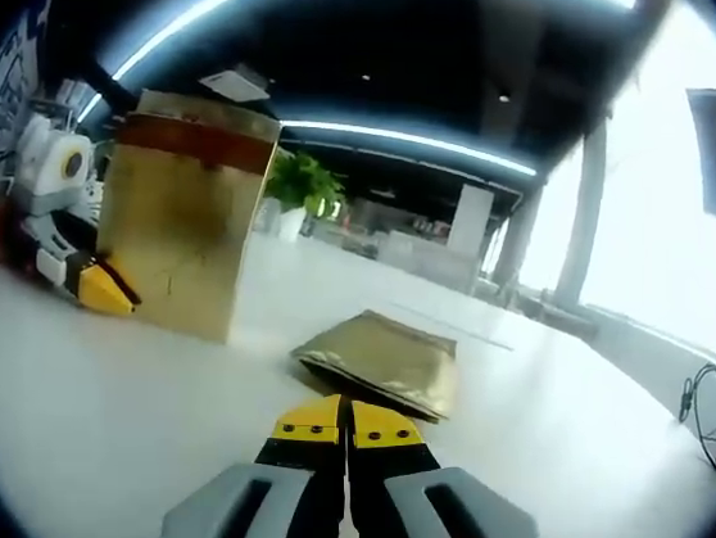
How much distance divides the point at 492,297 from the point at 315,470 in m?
2.678

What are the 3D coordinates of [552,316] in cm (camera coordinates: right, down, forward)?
(110.0, 27.0, 124.4)

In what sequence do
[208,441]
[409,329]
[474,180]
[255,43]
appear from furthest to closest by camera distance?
[474,180] > [255,43] > [409,329] > [208,441]

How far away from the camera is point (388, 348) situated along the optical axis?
22.9 cm

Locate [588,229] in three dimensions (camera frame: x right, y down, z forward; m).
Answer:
(2.110, -0.362, 1.817)

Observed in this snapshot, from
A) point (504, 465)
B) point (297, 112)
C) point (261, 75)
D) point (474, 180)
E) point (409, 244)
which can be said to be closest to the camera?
point (504, 465)

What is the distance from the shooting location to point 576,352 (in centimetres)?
53.6

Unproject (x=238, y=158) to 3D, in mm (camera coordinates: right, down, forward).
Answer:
(-77, -71, 154)

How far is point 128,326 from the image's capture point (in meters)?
0.144

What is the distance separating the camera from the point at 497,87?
2.183 metres

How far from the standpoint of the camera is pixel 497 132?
10.176ft

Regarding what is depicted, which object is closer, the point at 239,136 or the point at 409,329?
the point at 239,136

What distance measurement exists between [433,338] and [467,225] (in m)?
5.476

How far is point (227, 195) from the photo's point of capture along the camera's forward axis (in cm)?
15.8

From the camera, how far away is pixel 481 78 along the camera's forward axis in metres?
2.139

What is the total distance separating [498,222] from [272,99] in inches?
197.06

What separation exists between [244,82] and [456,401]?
14.188ft

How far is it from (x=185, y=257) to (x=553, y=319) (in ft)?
5.452

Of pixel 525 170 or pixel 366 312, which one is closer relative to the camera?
pixel 366 312

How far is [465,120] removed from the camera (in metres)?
3.087

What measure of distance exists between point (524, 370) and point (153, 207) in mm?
455

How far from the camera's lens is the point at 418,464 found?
6.3 cm

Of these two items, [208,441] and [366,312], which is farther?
[366,312]
